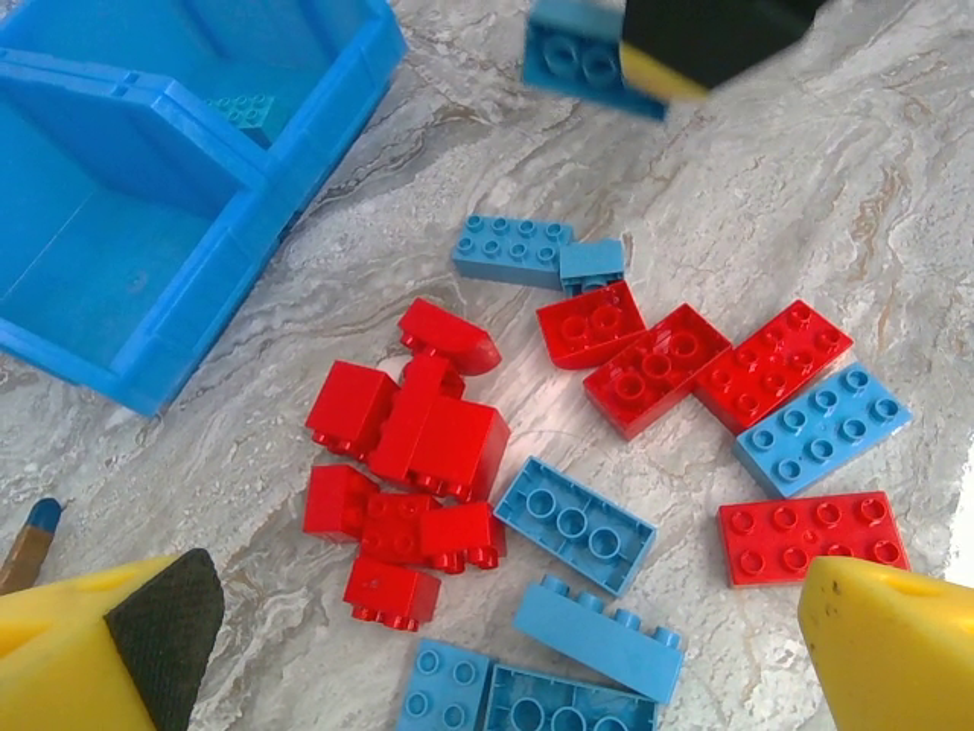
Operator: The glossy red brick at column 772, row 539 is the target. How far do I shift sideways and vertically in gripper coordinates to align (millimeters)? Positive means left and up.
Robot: -109, -94
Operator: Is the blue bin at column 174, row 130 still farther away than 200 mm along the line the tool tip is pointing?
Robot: Yes
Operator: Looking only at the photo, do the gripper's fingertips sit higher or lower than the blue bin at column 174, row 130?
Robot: Lower
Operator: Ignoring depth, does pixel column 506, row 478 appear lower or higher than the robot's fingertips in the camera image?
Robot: Higher
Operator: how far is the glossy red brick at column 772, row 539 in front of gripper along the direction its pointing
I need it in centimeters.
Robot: 11.8
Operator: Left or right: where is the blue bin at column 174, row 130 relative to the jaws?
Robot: left
